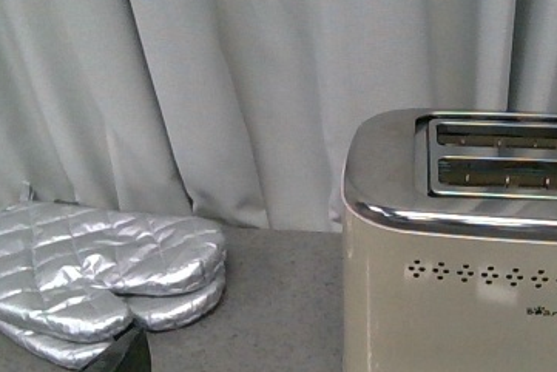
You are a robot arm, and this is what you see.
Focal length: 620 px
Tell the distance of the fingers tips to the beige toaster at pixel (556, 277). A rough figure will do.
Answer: ~0.25 metres.
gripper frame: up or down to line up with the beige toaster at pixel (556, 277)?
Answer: Down.
